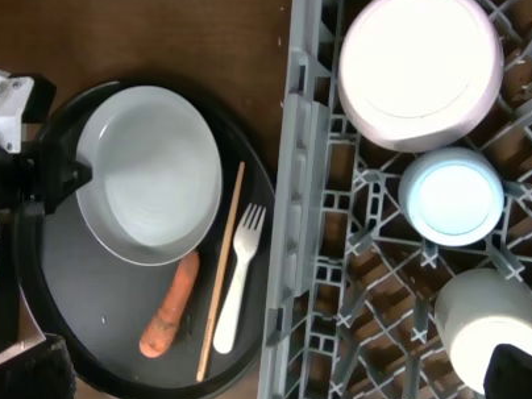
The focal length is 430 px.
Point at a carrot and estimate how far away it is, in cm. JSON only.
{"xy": [159, 335], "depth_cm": 44.6}
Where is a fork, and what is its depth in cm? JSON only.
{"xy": [246, 236], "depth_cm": 42.2}
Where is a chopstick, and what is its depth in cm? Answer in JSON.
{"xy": [239, 186], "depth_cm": 42.7}
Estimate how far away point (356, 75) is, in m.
0.294
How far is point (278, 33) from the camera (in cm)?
41.0
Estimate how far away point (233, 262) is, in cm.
44.0
